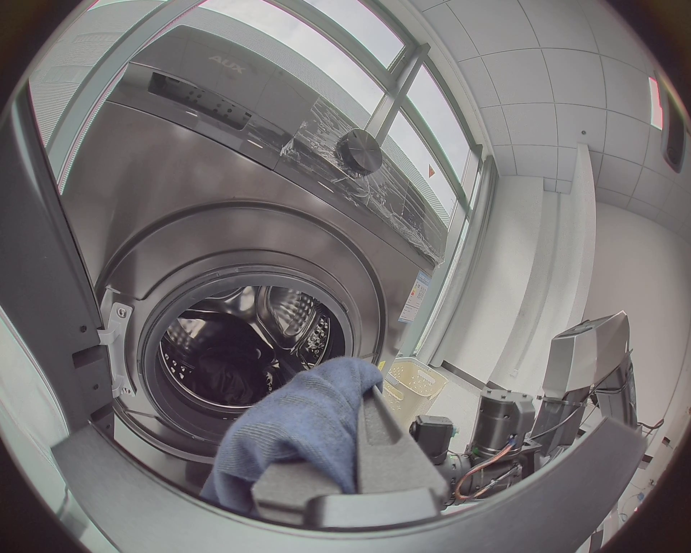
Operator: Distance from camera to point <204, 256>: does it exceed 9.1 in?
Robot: no
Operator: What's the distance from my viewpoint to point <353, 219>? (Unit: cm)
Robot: approximately 23.9 cm
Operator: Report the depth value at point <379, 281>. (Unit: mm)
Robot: approximately 303 mm
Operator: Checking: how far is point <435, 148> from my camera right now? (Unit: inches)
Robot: approximately 54.1 in
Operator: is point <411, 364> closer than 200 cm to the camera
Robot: yes
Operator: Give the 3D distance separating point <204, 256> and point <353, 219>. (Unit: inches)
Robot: approximately 7.1 in
